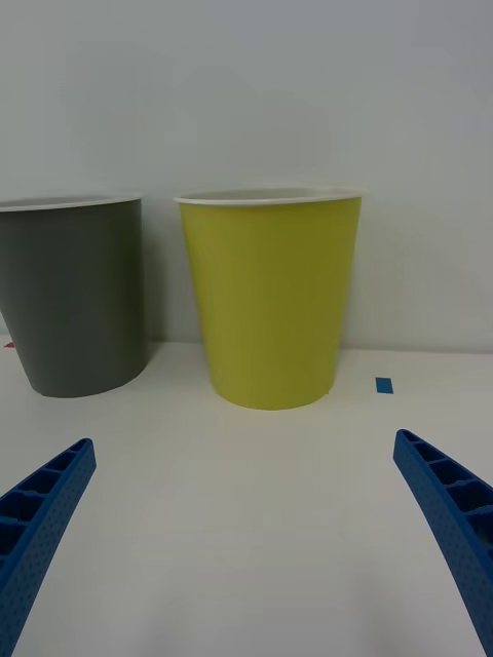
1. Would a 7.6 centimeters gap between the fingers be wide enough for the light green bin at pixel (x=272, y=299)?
no
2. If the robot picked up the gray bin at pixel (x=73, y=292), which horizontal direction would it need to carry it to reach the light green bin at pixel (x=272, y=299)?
right
